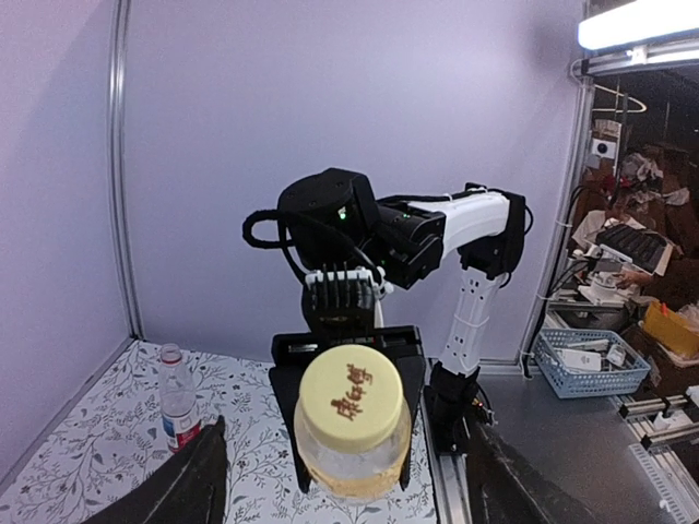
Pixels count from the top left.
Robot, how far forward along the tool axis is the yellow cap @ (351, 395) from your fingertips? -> Approx. 1.1cm
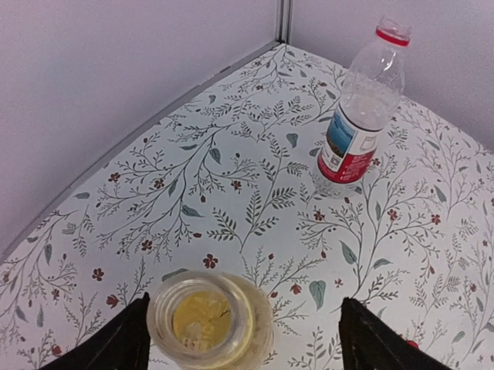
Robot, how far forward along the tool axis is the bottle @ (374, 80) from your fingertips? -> Approx. 15.9cm
